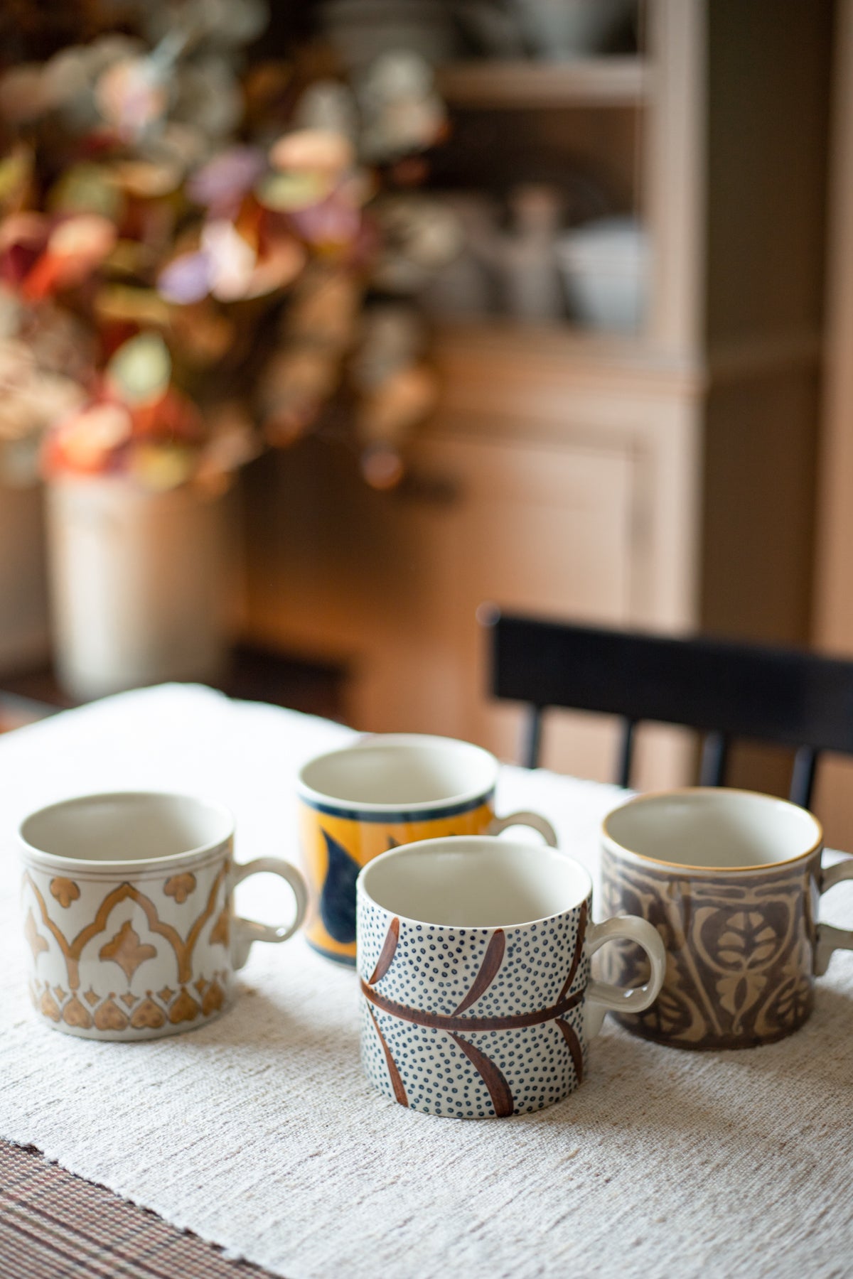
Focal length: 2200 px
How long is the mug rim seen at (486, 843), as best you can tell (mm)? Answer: 94 mm
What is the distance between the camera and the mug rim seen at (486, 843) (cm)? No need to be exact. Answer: 88 cm
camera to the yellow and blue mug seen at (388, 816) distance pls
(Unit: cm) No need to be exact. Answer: 91 cm
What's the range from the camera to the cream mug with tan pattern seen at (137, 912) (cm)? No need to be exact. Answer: 86 cm
